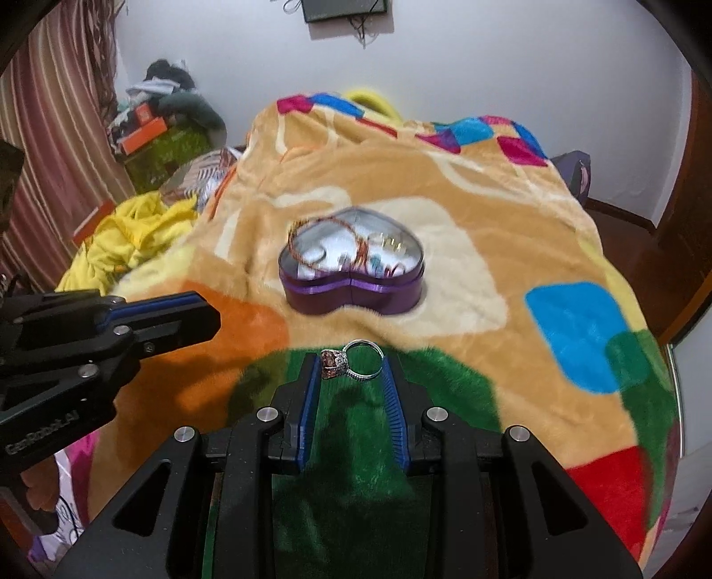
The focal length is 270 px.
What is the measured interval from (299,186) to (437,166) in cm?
17.0

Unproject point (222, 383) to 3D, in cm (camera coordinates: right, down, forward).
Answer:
(-7.3, 5.2, 14.4)

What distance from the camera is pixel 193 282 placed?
0.19m

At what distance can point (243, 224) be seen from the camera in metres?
0.27

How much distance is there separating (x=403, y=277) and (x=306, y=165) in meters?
0.26

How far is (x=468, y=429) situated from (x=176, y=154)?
5.900 feet

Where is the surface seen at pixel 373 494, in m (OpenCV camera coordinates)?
(0.013, 0.095, 0.106)

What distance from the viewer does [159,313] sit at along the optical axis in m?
0.10

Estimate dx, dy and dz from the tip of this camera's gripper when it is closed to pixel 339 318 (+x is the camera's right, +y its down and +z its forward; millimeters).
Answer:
(-6, -21, 55)

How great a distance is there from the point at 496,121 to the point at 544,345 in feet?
2.20

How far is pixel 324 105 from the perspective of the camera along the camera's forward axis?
1.811 feet

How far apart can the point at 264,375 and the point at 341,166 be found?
0.26 meters

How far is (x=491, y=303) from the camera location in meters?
0.18

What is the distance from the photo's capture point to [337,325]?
0.18 metres

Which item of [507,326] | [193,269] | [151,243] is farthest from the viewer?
[151,243]

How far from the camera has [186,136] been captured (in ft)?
4.18

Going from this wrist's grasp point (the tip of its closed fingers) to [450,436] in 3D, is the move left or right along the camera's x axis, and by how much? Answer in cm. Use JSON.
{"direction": "right", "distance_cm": 2.8}

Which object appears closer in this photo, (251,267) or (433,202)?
(251,267)

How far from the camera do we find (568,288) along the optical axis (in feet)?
0.56

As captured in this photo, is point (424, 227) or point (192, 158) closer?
point (424, 227)

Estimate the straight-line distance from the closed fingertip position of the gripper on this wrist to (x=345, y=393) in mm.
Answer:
25

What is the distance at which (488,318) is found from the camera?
0.17m

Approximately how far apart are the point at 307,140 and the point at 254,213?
0.34 metres

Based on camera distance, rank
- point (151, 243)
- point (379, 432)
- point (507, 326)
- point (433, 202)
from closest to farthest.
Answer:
point (379, 432) < point (507, 326) < point (433, 202) < point (151, 243)

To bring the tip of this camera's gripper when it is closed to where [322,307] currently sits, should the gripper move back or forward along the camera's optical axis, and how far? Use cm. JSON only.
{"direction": "forward", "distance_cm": 5.7}

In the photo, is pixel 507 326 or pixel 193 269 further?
pixel 193 269

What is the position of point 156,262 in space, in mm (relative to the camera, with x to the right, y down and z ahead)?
(-212, -36, 252)
